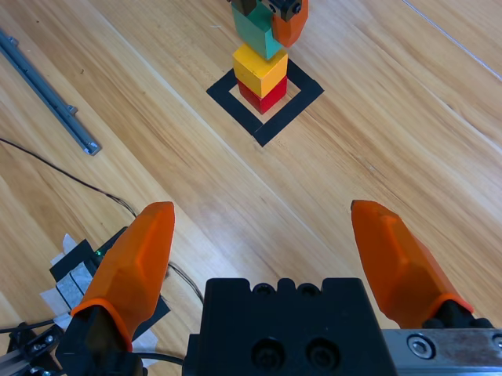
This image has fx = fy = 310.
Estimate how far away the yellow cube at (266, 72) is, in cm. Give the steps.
Actual span ≈ 5.4 cm
Edge pixels: (233, 67), (285, 75)
Span in the image = √((285 − 233)² + (75 − 67)²) = 53 px
Depth = focal length × actual span ÷ span in the image = 310 × 5.4 ÷ 53 = 31.6 cm
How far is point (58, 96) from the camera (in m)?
0.394
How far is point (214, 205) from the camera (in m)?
0.358
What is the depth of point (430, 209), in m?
0.341
